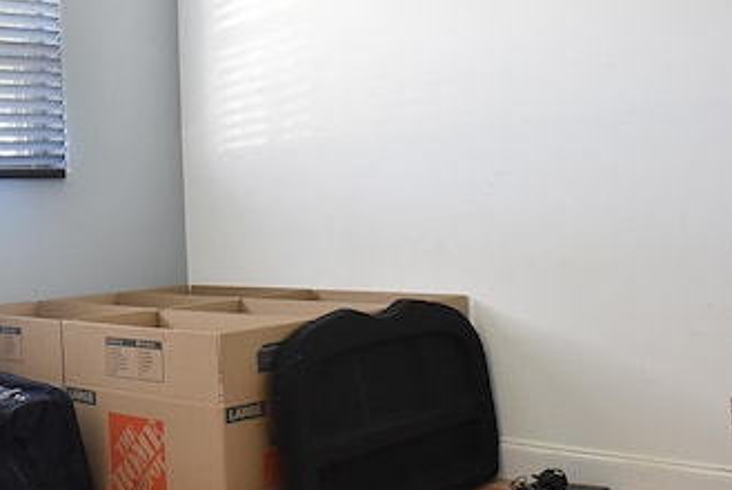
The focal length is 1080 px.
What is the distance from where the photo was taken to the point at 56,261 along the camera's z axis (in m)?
4.05

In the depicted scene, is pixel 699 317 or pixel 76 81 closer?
pixel 699 317

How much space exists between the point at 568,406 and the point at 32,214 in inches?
80.6

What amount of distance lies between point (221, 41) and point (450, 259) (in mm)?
1380

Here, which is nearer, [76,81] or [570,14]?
[570,14]

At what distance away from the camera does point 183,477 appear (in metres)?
3.00

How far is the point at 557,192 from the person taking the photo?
3.45 metres

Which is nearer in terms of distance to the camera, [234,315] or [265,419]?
[265,419]

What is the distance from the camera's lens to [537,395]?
355 cm

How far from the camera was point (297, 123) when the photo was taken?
4.08 m

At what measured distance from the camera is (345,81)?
3918 mm

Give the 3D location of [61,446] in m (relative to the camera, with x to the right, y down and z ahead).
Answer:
(-0.89, 0.59, 3.10)

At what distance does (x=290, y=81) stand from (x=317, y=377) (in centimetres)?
144

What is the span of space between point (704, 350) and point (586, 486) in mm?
576

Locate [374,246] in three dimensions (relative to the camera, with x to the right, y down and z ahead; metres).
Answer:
(0.03, 0.00, 3.89)

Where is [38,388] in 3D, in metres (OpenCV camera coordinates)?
(-0.99, 0.44, 3.19)

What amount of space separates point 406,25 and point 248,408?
151 cm

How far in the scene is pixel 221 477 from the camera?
9.54 ft

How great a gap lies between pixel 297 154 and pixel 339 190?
0.25m

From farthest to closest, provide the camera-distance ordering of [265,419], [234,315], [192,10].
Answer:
[192,10] → [234,315] → [265,419]

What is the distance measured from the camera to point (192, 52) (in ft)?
14.6

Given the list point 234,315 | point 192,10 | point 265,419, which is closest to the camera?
point 265,419

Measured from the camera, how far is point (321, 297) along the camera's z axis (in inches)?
156
